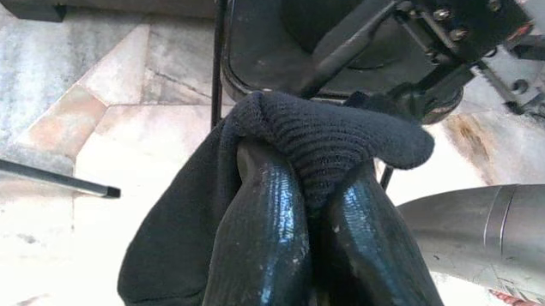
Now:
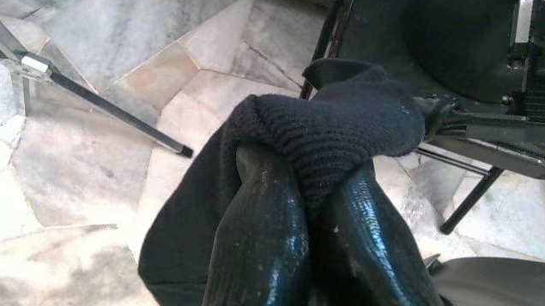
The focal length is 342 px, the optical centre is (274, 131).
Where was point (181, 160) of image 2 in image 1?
[109, 203]
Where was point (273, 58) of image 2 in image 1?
[182, 79]
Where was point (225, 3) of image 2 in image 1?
[120, 35]
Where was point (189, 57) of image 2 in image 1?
[93, 96]
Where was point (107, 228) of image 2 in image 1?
[41, 299]
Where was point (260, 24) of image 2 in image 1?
[161, 49]
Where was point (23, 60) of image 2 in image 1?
out of view
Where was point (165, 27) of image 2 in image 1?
[60, 71]
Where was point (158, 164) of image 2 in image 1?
[84, 213]
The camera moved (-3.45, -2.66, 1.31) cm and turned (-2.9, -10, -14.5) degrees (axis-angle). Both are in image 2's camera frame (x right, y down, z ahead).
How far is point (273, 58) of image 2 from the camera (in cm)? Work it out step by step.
Same point in image 1: (182, 79)
Lens distortion: small
Without the rotation = (182, 79) rotated by (2.9, 10, 14.5) degrees = (260, 49)
Shift in x = 260 - 273 = -13 px
Pixels from centre = 260 - 274 = -14 px
Depth = (focal length * move right - pixels from centre * move ahead) / shift = (342 * (-3.45) - (-14) * 1.31) / (-13) = (-1179.9 - (-18.34)) / (-13) = -1161.56 / (-13) = 89.4 cm
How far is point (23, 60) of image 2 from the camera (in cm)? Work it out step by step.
Same point in image 1: out of view, so can't triangulate
Depth by eye: about 48.3 cm
